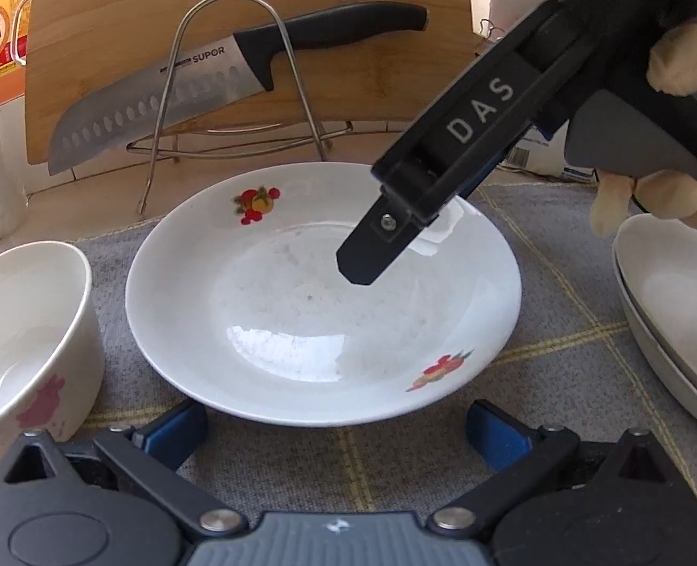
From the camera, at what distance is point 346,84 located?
25.3cm

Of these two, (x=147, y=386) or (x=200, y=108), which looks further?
(x=200, y=108)

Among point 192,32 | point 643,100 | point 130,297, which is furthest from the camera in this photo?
point 192,32

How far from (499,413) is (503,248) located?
0.304 ft

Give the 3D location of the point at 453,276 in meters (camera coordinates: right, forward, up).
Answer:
(0.052, 0.194, 0.004)

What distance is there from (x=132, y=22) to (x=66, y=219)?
0.540 ft

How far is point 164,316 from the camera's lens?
157 millimetres

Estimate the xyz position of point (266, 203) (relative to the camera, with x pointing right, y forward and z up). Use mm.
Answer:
(-50, 237, 49)

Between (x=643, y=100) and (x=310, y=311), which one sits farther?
(x=310, y=311)

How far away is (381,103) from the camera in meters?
0.262

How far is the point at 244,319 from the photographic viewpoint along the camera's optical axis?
0.590 ft

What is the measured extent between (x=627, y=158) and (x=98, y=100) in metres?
0.312

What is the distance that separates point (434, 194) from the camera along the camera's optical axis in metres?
0.094

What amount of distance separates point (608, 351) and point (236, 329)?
18.8cm

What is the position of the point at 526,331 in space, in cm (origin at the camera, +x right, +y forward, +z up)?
(8.9, 18.5, -2.3)

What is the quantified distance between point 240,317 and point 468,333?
10.2 centimetres

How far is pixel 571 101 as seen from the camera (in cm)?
11.4

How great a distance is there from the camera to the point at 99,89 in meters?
0.220

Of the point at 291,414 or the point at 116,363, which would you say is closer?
the point at 291,414

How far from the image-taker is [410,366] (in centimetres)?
15.7

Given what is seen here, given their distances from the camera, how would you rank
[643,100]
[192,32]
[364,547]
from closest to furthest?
1. [364,547]
2. [643,100]
3. [192,32]

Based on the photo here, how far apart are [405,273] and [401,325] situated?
36 millimetres

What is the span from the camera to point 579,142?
126 millimetres
